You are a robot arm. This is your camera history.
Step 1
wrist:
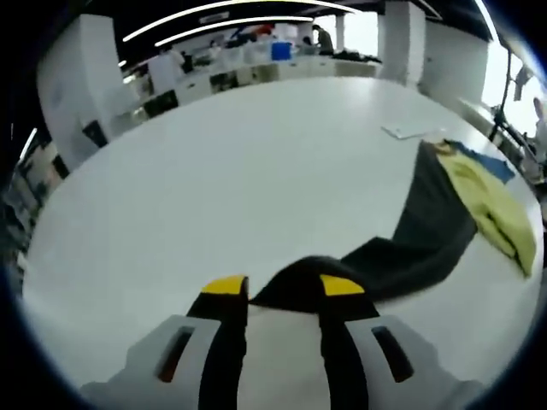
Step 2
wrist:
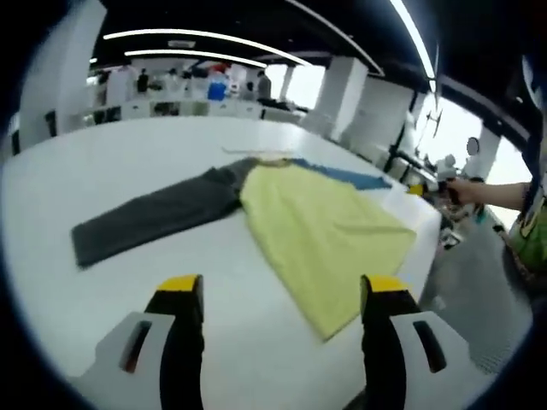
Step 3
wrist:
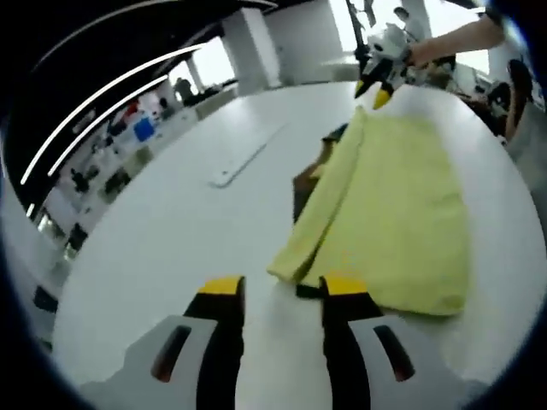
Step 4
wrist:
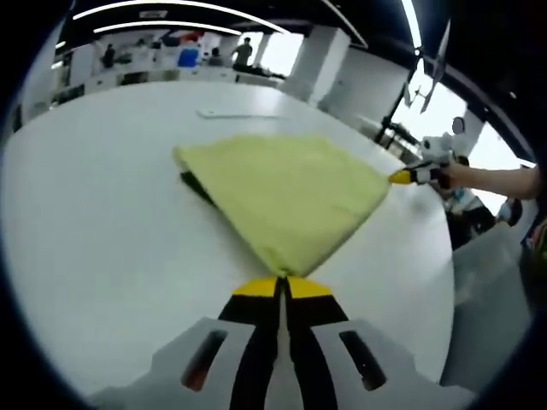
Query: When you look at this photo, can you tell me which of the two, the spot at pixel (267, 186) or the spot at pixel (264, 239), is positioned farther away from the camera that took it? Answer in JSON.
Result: {"result": "spot at pixel (267, 186)"}
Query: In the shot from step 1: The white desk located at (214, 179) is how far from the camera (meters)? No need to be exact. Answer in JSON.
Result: {"result_m": 0.25}
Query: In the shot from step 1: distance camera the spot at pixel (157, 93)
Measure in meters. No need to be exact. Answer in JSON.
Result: {"result_m": 1.35}
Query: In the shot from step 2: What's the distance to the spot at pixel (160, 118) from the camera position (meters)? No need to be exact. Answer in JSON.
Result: {"result_m": 0.76}
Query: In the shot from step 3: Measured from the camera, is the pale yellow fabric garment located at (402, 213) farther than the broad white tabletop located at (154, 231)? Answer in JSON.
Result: {"result": false}
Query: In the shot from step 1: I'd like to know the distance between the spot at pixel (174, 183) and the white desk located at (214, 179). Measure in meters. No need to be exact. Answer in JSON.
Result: {"result_m": 0.08}
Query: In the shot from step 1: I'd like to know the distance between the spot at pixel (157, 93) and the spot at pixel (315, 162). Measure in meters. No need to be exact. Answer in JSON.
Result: {"result_m": 2.06}
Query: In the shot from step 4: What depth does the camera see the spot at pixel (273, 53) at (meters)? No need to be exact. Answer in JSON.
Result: {"result_m": 4.25}
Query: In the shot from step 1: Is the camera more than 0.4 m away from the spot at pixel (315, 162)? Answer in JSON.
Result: {"result": false}
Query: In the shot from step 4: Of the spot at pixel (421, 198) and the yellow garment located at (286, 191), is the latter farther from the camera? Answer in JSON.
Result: {"result": false}
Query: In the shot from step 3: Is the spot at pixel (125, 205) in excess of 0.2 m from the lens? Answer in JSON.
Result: {"result": true}
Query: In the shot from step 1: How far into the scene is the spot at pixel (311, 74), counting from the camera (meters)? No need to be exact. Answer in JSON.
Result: {"result_m": 1.80}
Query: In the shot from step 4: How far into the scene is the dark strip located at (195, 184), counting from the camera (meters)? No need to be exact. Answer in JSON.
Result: {"result_m": 0.19}
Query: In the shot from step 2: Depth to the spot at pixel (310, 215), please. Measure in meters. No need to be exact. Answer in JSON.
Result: {"result_m": 0.33}
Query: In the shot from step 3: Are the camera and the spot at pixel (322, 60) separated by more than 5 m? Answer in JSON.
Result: {"result": false}
